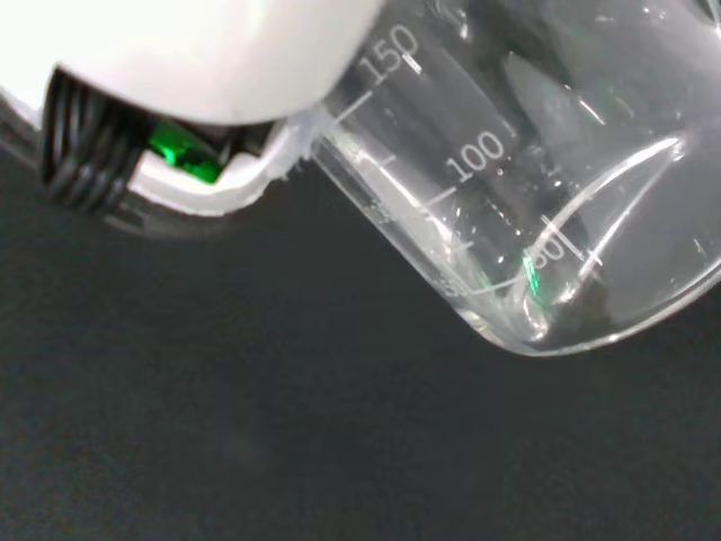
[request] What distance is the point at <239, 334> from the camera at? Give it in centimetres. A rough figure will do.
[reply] 23 cm
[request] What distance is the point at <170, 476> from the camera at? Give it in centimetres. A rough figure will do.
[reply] 22 cm
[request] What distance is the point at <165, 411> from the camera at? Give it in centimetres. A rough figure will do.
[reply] 22 cm
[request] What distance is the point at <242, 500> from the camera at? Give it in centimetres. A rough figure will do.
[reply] 22 cm
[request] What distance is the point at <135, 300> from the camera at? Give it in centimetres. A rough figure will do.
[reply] 23 cm
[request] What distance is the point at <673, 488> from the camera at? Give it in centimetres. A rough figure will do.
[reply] 24 cm
